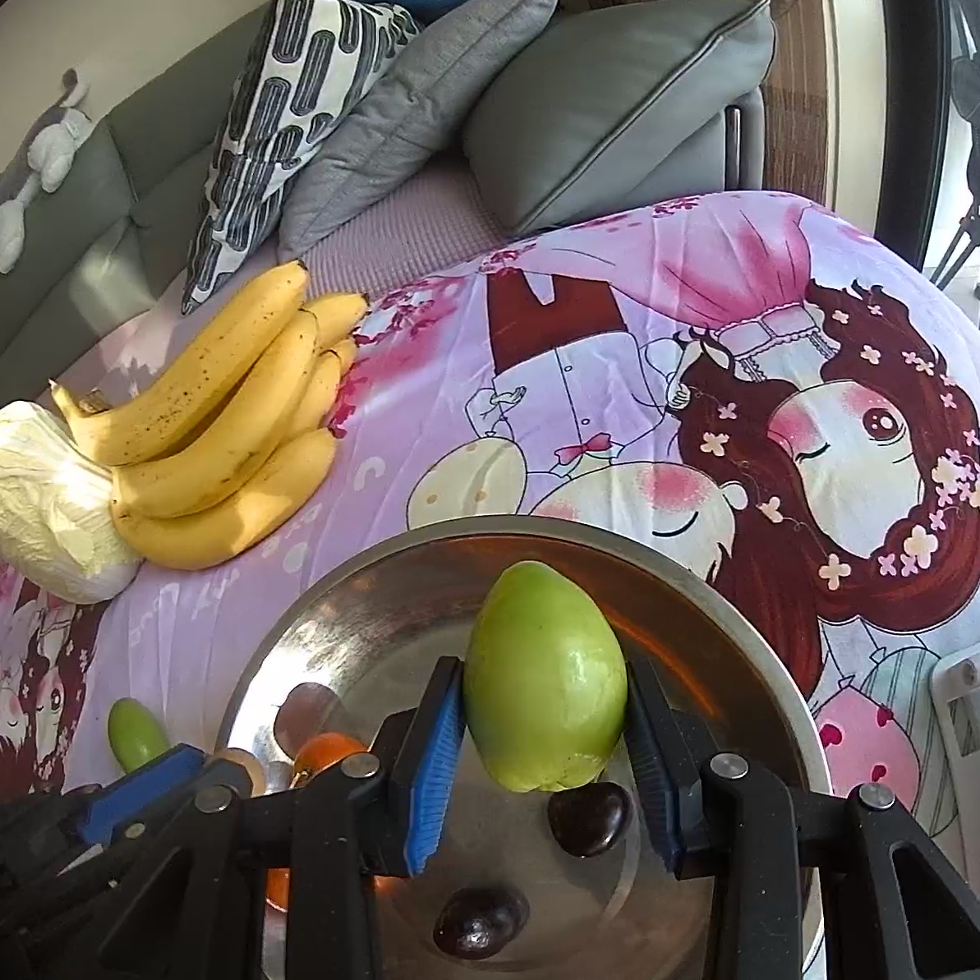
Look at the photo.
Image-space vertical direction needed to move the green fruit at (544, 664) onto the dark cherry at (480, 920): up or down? down
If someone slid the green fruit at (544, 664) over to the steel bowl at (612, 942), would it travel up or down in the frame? down
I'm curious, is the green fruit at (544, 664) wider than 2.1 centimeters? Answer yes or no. yes
